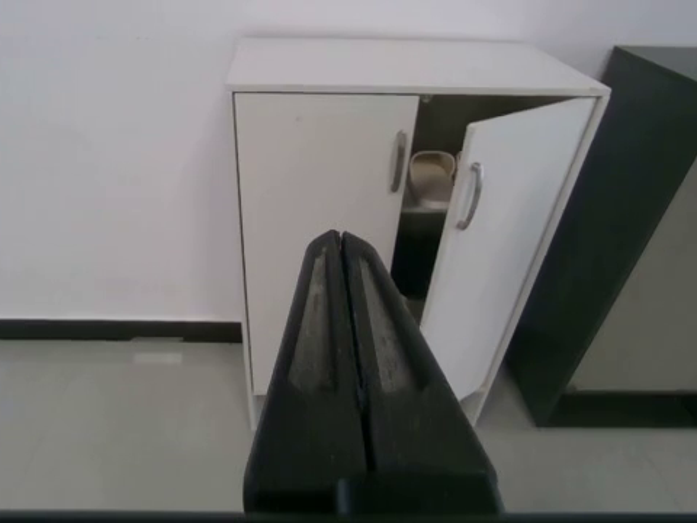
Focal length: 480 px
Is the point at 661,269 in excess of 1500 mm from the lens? Nope.
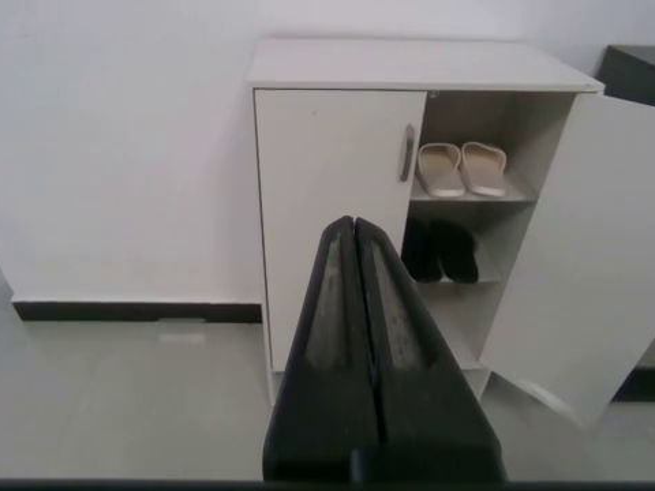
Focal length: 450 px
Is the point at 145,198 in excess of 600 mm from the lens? Yep.
